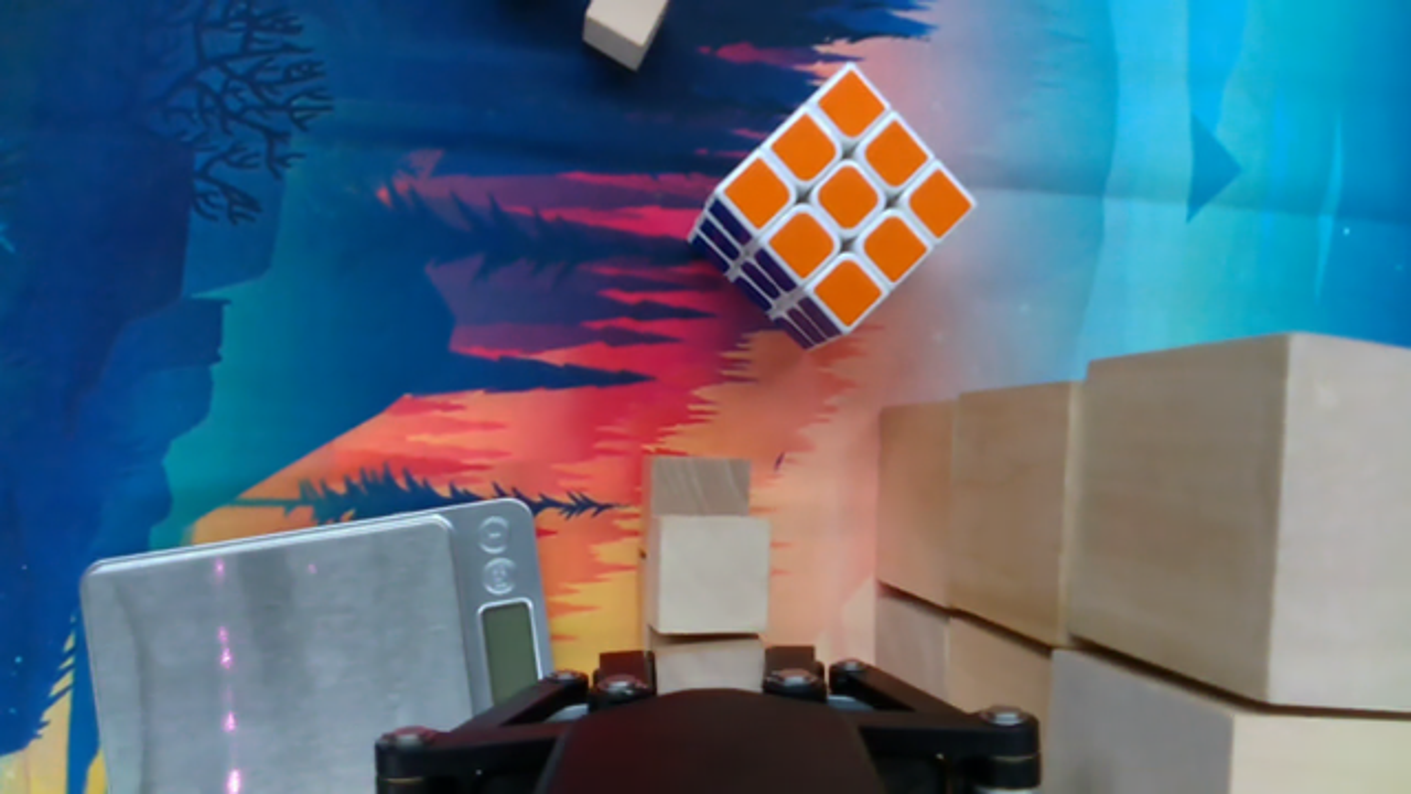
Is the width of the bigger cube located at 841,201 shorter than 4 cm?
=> no
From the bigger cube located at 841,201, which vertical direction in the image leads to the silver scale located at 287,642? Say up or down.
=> down
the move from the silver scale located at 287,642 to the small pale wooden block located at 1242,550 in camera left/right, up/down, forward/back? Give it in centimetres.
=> 21.1 right, 4.4 up, 12.2 back
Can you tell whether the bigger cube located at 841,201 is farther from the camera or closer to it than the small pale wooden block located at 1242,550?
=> farther
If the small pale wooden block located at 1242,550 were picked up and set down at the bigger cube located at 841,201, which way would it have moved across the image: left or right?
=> left
